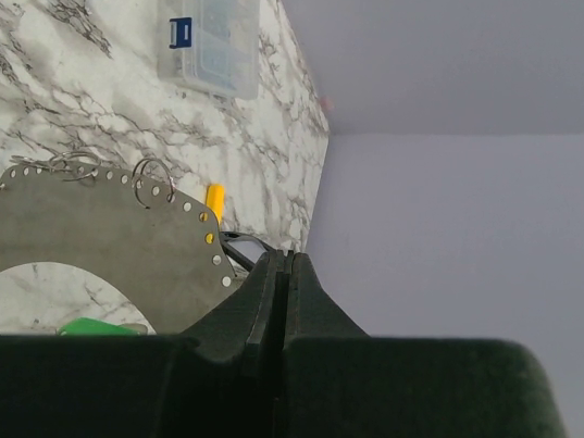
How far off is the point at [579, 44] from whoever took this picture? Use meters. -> 0.616
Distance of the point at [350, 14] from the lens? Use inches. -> 26.3
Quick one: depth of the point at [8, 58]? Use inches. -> 11.0
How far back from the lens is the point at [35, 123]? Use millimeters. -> 302
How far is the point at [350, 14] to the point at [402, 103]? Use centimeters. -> 22.9
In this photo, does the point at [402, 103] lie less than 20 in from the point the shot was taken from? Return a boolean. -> false
